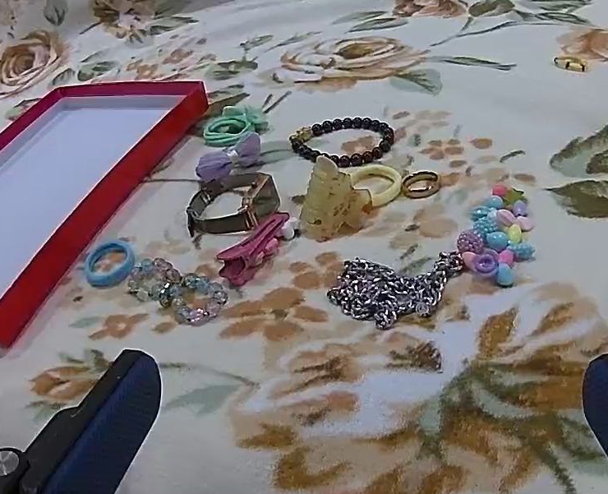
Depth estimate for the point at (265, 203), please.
30.8cm
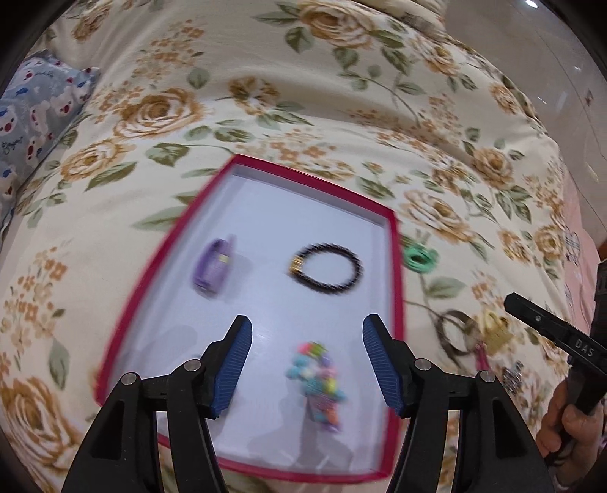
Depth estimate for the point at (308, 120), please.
40.7cm
